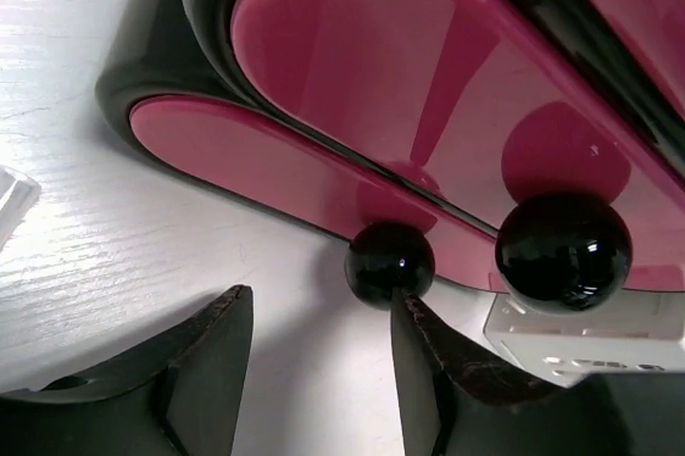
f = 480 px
estimated depth of the knob at pixel (563, 251) = 10.7 cm
the knob at pixel (563, 251) span across = 3.0 cm
